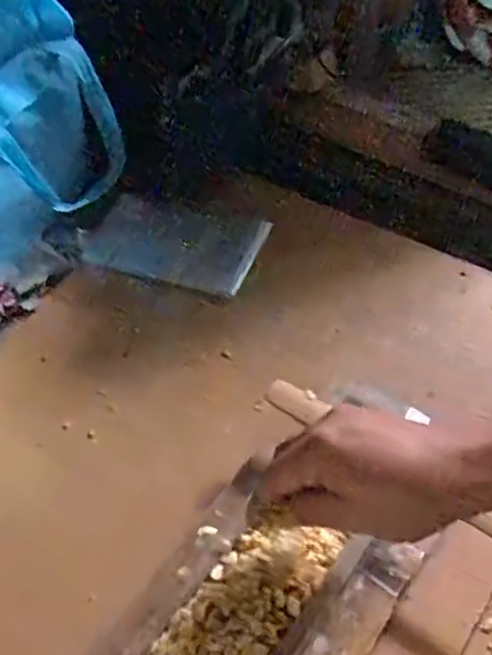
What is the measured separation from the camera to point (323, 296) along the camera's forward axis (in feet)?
2.288

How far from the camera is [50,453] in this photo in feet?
1.988

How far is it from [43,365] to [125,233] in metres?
0.180

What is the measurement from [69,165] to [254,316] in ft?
0.826

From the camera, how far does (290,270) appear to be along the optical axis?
725mm

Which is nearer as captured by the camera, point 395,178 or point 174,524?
point 174,524

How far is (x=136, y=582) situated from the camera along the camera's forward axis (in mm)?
531

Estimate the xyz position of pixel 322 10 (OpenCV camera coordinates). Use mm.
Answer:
(96, -403, 869)

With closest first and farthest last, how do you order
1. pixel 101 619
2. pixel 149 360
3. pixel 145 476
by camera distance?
pixel 101 619
pixel 145 476
pixel 149 360

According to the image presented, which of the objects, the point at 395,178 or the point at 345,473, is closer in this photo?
the point at 345,473

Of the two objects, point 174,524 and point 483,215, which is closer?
point 174,524

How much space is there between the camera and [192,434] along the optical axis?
0.608 meters

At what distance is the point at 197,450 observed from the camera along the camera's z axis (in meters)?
0.598

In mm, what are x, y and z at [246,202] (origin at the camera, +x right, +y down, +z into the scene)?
(-1, -138, 755)

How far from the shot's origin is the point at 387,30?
2.816 feet

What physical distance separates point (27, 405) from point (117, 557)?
0.177m

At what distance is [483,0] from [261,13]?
0.842 ft

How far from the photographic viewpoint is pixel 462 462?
388mm

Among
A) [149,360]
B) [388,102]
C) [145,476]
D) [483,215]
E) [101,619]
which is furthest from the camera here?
[388,102]

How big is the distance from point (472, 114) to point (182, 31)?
0.350m

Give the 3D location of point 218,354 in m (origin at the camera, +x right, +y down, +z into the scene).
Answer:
(-0.027, 0.026, 0.659)

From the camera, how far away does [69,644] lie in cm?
50.0

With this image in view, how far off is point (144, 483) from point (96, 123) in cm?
37.5
